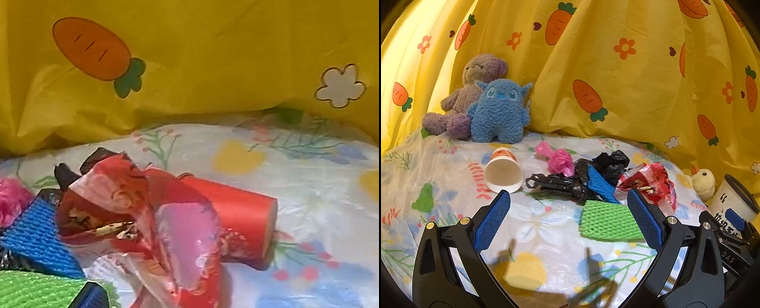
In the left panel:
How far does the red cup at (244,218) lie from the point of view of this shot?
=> Approximately 25.8cm
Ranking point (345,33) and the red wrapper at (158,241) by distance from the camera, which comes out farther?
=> Point (345,33)
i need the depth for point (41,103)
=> Approximately 48.2cm
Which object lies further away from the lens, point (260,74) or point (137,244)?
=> Point (260,74)
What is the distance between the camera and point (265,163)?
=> Approximately 40.8cm
